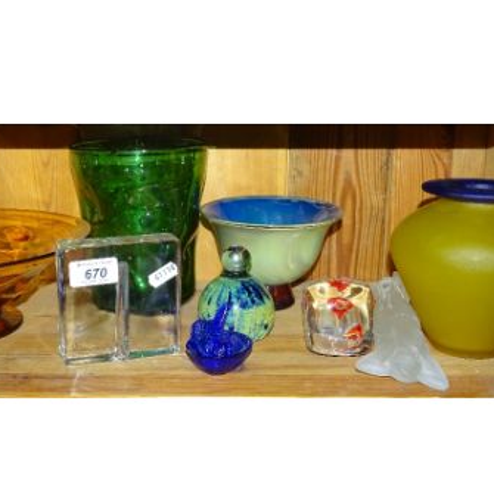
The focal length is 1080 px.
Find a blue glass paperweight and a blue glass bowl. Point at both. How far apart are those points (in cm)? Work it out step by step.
Blue glass paperweight: at (239, 297), depth ≈ 90.0 cm
Blue glass bowl: at (273, 235), depth ≈ 92.1 cm
Gap in the image plane ≈ 6.0 cm
Depth gap = 92.1 − 90.0 = 2.1 cm
Distance = √(gap in the image plane² + depth gap²) = √(6.0² + 2.1²) = 6.4 cm
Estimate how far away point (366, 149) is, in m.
1.03
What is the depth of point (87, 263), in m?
0.87
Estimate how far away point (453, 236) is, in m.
0.85
